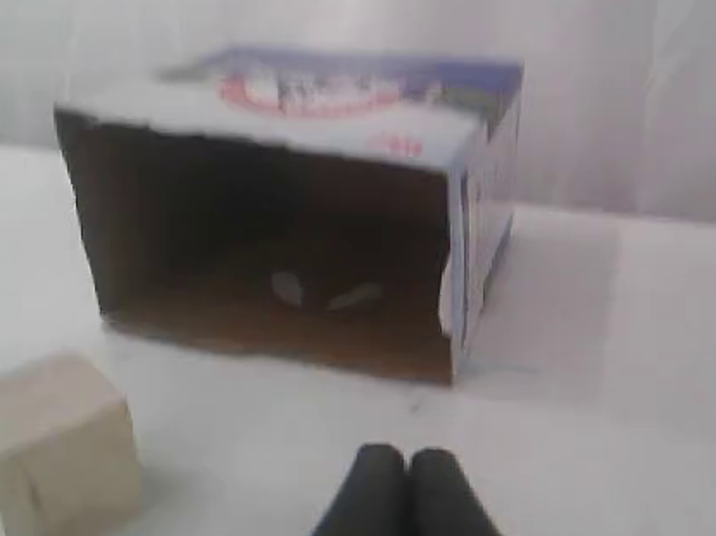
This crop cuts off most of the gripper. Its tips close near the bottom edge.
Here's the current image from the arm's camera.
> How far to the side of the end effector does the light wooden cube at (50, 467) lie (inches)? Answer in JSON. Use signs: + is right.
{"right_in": -5.9}
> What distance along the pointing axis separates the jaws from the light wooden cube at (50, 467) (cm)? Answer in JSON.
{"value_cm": 21.9}
